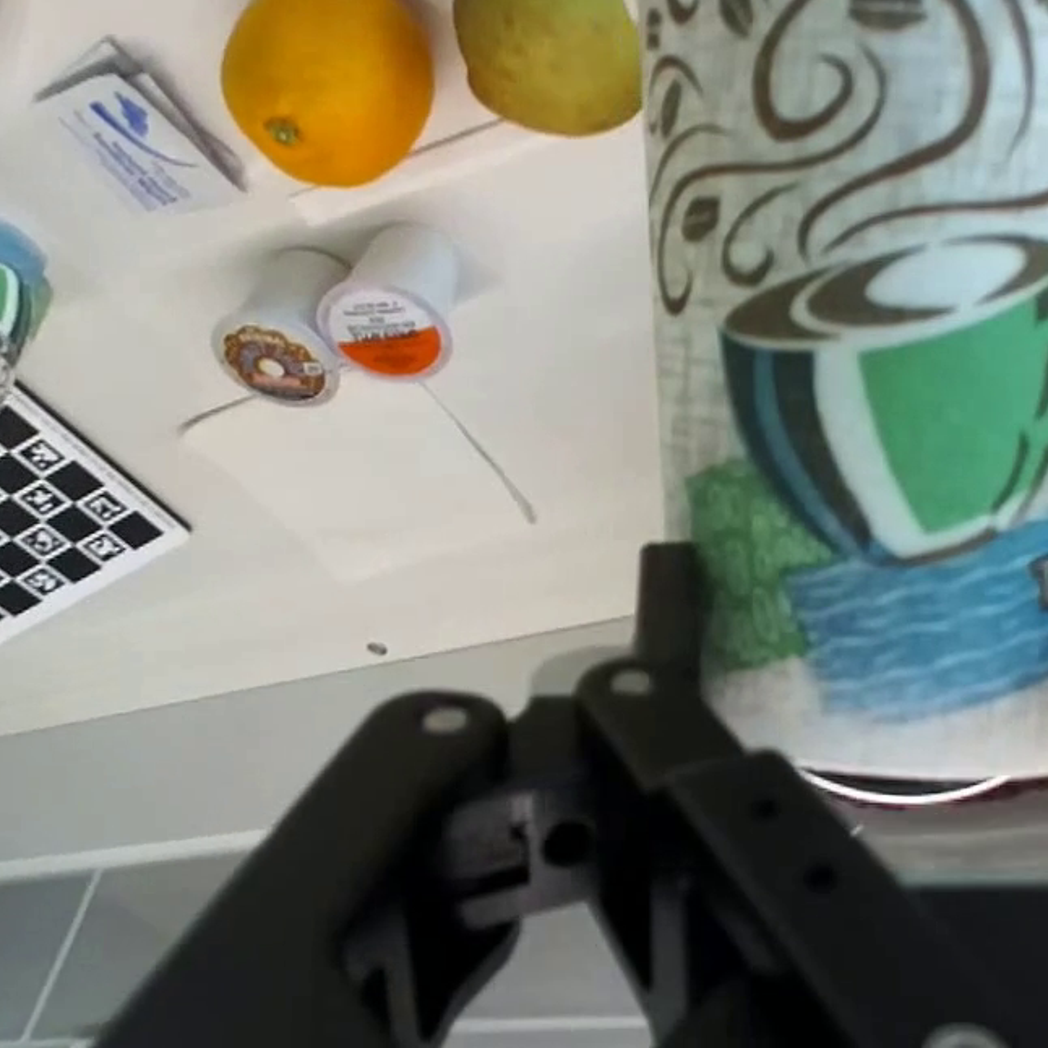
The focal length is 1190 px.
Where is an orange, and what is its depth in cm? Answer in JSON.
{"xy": [325, 60], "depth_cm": 36.4}
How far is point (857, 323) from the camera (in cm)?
13.2
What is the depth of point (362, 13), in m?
0.37
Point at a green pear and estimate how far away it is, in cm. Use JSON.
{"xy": [549, 36], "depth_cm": 33.9}
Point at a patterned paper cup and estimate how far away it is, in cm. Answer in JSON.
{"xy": [915, 31], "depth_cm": 12.1}
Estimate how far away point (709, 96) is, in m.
0.13
